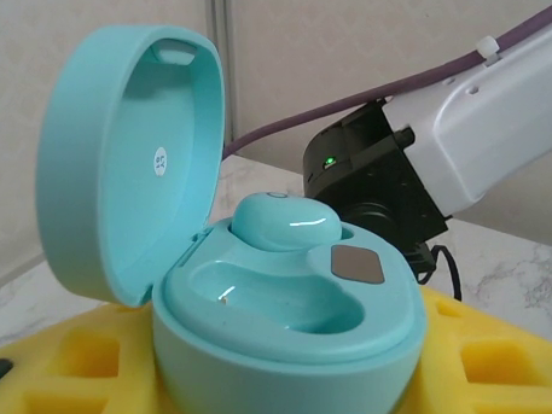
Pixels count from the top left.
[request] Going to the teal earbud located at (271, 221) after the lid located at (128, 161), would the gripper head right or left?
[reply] Right
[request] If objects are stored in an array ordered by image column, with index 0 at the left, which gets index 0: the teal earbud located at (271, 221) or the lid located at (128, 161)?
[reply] The lid
